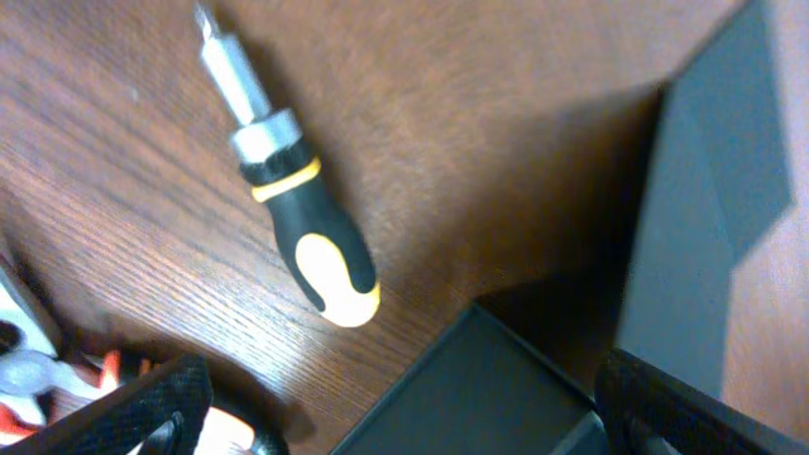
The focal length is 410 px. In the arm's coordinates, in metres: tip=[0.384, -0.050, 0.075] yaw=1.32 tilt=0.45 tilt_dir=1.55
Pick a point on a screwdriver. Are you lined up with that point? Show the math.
Screwdriver: at (319, 238)
Spot straight below the gripper: (333, 273)
Offset right in the picture ≈ -0.003 m
Offset up in the picture ≈ 0.014 m
Picture right, in the arm's axes = (cos(yaw), sin(yaw)) = (cos(1.32), sin(1.32)) = (0.248, 0.969)
Picture up, in the arm's axes = (-sin(yaw), cos(yaw)) = (-0.969, 0.248)
Move = offset right * picture right + offset up * picture up = -0.003 * (0.248, 0.969) + 0.014 * (-0.969, 0.248) = (-0.014, 0.001) m
Goal = tip + move = (0.384, -0.050) + (-0.014, 0.001) = (0.370, -0.049) m
Length of the move = sqrt((-0.014)^2 + 0.001^2) = 0.014 m
Lined up (within 0.02 m)? 0.014 < 0.02, so yes
